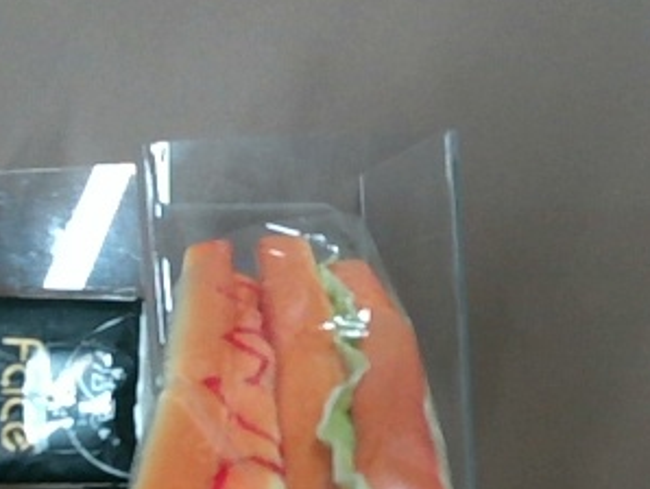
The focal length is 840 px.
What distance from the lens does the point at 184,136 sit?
13.80 inches

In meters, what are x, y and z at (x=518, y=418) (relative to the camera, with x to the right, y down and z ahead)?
(0.084, 0.076, 0.361)

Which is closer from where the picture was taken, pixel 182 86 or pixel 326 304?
pixel 326 304

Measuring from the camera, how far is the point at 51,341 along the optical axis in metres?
0.231

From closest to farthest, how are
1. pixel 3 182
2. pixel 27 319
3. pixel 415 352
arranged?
pixel 415 352 < pixel 27 319 < pixel 3 182

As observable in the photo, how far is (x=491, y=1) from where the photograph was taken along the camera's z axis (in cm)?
36.0

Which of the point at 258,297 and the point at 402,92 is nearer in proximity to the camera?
the point at 258,297

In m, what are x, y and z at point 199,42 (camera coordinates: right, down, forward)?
(-0.051, -0.082, 0.351)

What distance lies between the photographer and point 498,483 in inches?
14.21

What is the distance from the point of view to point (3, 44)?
13.59 inches

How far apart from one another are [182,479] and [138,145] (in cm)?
24.3

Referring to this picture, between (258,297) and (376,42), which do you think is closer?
(258,297)

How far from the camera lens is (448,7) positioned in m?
0.358

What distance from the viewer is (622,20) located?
36.4cm

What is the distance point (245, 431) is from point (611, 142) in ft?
0.909

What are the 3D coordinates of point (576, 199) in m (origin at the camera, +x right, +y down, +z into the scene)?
(0.109, -0.019, 0.363)

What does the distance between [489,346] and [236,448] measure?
24.6 centimetres

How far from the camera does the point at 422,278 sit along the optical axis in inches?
14.00

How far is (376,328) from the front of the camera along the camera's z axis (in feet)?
0.539

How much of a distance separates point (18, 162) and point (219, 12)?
0.102m

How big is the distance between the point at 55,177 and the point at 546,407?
0.752 feet

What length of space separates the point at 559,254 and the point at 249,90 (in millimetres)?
149

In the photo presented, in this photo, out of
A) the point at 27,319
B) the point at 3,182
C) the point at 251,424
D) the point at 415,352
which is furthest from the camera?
the point at 3,182
